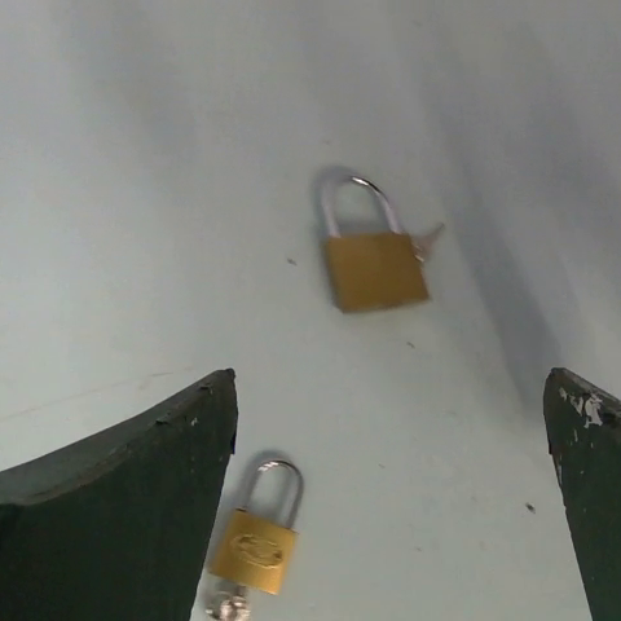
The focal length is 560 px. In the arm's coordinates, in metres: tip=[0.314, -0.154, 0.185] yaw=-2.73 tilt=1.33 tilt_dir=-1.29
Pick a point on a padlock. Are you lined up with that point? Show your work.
Padlock: pixel (373, 261)
Going straight down, the gripper lands at: (228, 472)
Gap right in the image: about 0.074 m
Gap up in the image: about 0.136 m
Image right, in the arm's axes = (cos(yaw), sin(yaw)) = (cos(-2.73), sin(-2.73)) = (-0.916, -0.400)
Image up, in the arm's axes = (-sin(yaw), cos(yaw)) = (0.400, -0.916)
Move = gap right * image right + gap up * image up = 0.074 * (-0.916, -0.400) + 0.136 * (0.400, -0.916) = (-0.013, -0.154) m
Target = tip + move = (0.314, -0.154) + (-0.013, -0.154) = (0.301, -0.308) m
Distance to move = sqrt((-0.013)^2 + (-0.154)^2) = 0.155 m
Lined up (within 0.02 m)? 0.155 >= 0.02, so no
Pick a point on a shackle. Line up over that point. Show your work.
Shackle: pixel (327, 194)
Going straight down, the gripper lands at: (228, 472)
Gap right in the image: about 0.044 m
Gap up in the image: about 0.189 m
Image right, in the arm's axes = (cos(yaw), sin(yaw)) = (cos(-2.73), sin(-2.73)) = (-0.916, -0.400)
Image up, in the arm's axes = (-sin(yaw), cos(yaw)) = (0.400, -0.916)
Move = gap right * image right + gap up * image up = 0.044 * (-0.916, -0.400) + 0.189 * (0.400, -0.916) = (0.035, -0.191) m
Target = tip + move = (0.314, -0.154) + (0.035, -0.191) = (0.349, -0.345) m
Distance to move = sqrt(0.035^2 + (-0.191)^2) = 0.194 m
Lined up before the move (within 0.02 m)? 0.194 >= 0.02, so no
